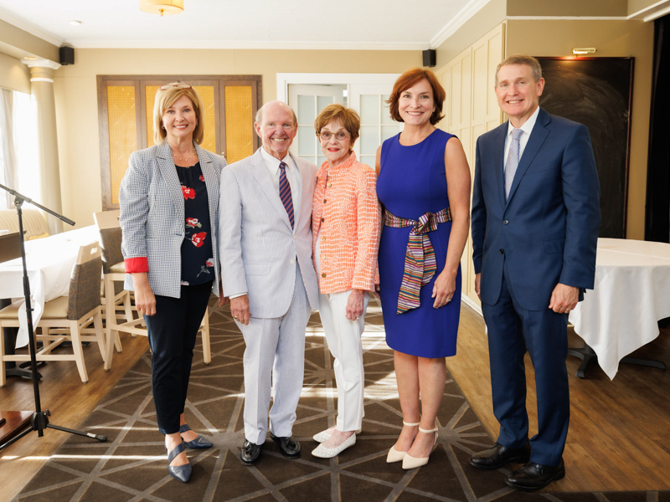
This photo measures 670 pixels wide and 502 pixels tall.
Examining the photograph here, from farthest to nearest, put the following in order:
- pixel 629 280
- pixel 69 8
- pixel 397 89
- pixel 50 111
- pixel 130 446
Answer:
pixel 50 111 > pixel 69 8 > pixel 629 280 > pixel 130 446 > pixel 397 89

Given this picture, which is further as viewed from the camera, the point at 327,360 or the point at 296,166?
the point at 327,360

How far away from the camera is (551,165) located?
77.3 inches

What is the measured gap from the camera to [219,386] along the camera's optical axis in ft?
10.8

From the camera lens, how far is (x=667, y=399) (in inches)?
120

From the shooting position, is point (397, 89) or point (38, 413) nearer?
point (397, 89)

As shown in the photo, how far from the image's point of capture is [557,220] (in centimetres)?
200

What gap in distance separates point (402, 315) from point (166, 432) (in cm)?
115

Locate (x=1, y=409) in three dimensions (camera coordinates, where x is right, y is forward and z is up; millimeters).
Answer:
(-1920, 2980, -913)

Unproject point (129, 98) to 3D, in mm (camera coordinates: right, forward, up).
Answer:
(-2733, 6887, 2032)

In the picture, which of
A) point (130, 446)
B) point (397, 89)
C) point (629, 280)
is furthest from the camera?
point (629, 280)

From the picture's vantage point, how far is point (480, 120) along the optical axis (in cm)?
510

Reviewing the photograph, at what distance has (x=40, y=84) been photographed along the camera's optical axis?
21.2 feet

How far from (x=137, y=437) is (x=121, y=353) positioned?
5.01 ft

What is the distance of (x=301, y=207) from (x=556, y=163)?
3.36ft

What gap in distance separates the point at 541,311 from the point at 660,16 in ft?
12.4

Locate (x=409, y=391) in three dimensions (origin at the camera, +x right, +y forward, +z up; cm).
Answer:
(33, 229, -63)

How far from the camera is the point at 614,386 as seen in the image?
3242 mm

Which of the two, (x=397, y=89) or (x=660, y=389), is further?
(x=660, y=389)

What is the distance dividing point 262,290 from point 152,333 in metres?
0.49

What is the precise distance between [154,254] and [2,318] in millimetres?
1821

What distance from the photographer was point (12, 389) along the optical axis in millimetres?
3268

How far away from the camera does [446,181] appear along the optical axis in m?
2.08
